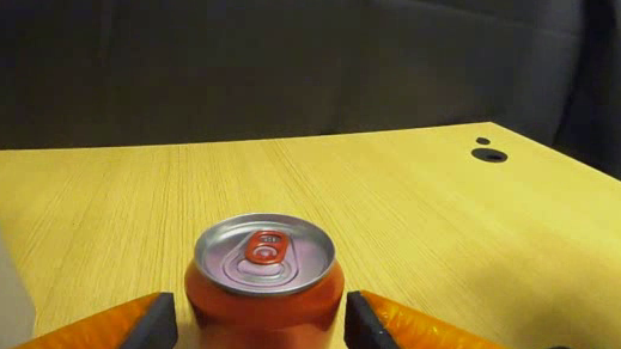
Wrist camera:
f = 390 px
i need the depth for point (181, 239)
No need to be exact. 0.32 meters
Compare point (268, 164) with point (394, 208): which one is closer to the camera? point (394, 208)
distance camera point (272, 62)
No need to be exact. 0.47 meters
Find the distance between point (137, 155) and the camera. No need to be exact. 0.46 meters
